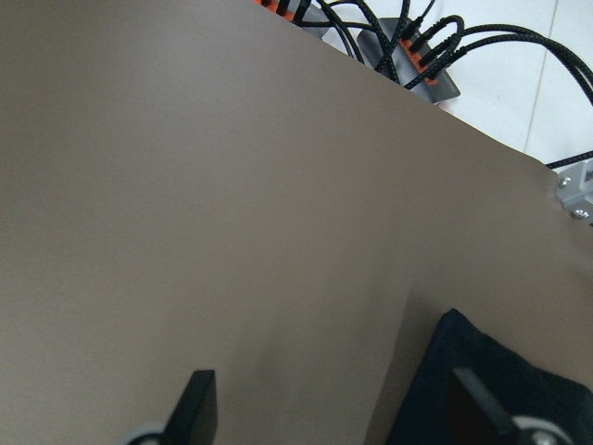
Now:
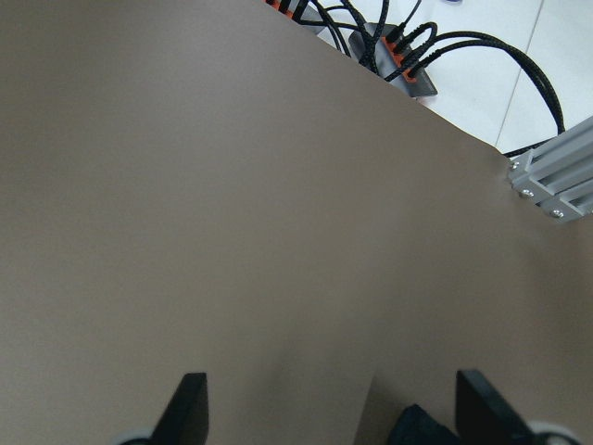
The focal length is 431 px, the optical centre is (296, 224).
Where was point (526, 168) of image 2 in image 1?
[581, 186]
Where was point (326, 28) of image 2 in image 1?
[332, 28]
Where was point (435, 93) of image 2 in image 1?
[457, 94]
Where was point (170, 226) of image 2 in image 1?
[168, 300]
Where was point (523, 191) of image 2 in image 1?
[576, 211]
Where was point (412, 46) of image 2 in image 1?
[432, 43]
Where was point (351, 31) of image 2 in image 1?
[361, 30]
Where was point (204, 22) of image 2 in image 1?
[192, 37]
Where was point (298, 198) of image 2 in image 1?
[320, 246]
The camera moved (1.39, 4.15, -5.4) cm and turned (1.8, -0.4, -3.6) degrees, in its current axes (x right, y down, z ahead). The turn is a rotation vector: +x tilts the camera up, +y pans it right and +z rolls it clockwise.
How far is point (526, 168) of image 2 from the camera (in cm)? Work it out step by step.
Match in image 1: (581, 186)
Lens distortion: small
Corrected for the turn = (581, 186) rotated by (-1.8, 0.4, 3.6) degrees = (586, 218)
Disparity in x = 586 − 526 = 60 px
Pixels from centre = 586 − 296 = 290 px
Depth = (focal length × move right − pixels from centre × move ahead) ÷ disparity = (431 × 1.39 − 290 × (-5.4)) ÷ 60 = (599.09 − (-1566)) ÷ 60 = 2165.09 ÷ 60 = 36.1 cm
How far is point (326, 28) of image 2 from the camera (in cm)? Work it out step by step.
Match in image 1: (332, 28)
Lens distortion: small
Corrected for the turn = (332, 28) rotated by (-1.8, 0.4, 3.6) degrees = (346, 47)
Disparity in x = 346 − 326 = 20 px
Pixels from centre = 346 − 296 = 50 px
Depth = (focal length × move right − pixels from centre × move ahead) ÷ disparity = (431 × 1.39 − 50 × (-5.4)) ÷ 20 = (599.09 − (-270)) ÷ 20 = 869.09 ÷ 20 = 43.5 cm
